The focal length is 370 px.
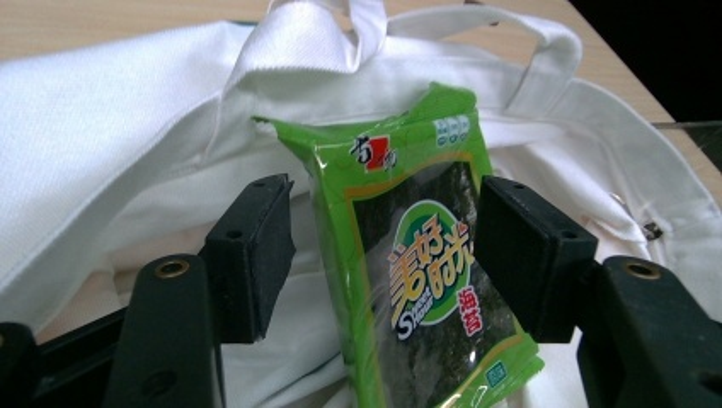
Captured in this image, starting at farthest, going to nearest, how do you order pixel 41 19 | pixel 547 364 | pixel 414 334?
1. pixel 41 19
2. pixel 547 364
3. pixel 414 334

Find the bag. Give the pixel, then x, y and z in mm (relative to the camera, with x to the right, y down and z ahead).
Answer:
(104, 138), at (-76, -19, 109)

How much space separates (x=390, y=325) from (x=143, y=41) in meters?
0.13

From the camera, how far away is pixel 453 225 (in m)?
0.16

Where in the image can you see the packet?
[418,274]

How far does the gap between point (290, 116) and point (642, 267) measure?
121 millimetres

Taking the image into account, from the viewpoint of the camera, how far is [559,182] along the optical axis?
0.716 ft

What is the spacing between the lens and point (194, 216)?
0.415ft

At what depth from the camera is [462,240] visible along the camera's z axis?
0.17m

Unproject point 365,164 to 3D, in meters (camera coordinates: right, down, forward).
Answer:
(0.001, -0.014, 0.125)

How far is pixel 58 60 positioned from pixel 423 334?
15.3 centimetres

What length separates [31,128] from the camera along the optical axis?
98mm

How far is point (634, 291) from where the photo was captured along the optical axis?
0.07 meters

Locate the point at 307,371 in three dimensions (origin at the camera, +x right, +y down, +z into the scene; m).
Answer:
(-0.022, 0.068, 0.149)

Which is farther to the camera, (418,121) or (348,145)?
(418,121)

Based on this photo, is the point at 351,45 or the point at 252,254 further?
the point at 351,45

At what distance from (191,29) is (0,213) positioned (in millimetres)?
91

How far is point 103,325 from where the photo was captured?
0.07 meters

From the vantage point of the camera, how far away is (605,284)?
6.9 cm
